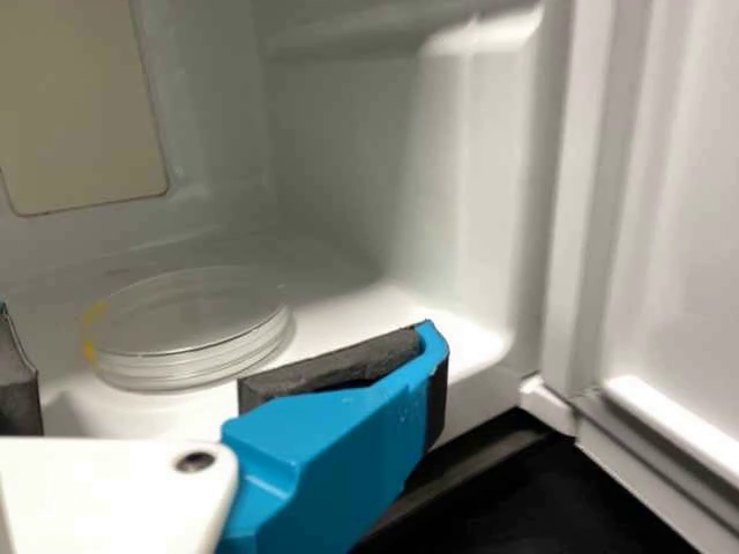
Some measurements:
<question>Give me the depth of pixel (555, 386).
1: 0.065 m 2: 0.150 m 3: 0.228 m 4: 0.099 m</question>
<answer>3</answer>
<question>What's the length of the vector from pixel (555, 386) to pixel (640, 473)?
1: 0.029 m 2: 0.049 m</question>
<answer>2</answer>
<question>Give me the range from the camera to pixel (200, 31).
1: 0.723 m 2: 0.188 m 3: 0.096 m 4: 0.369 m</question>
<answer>4</answer>
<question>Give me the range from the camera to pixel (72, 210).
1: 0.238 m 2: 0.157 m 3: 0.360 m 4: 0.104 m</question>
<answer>3</answer>
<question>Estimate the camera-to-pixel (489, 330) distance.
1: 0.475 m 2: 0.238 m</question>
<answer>2</answer>
